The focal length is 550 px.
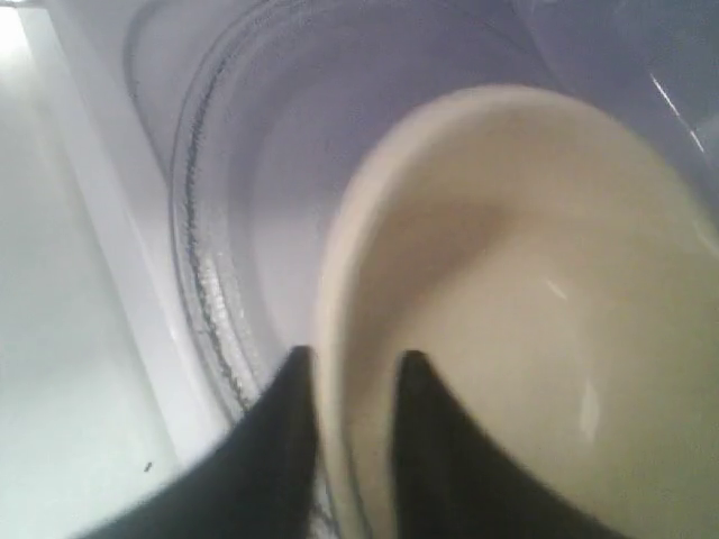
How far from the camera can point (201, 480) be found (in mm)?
69

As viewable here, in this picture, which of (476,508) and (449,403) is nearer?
(476,508)

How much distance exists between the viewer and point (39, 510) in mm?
146

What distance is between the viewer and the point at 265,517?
0.061m

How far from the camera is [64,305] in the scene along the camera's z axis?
0.572 feet

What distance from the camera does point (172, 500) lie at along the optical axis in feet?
0.210

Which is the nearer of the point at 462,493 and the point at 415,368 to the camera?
the point at 462,493

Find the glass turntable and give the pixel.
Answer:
(215, 225)

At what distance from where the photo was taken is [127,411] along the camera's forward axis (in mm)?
169

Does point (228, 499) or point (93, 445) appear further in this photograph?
point (93, 445)

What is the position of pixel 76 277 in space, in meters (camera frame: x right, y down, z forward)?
(-0.091, 0.010, 0.180)

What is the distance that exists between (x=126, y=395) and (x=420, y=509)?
124 mm

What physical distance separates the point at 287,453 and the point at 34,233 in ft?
0.471

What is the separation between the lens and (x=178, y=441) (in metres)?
0.170

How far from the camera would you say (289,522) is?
0.063m

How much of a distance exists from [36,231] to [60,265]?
1.4 cm

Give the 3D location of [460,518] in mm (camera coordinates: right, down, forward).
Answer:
(11, 30, 63)

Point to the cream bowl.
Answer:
(528,282)
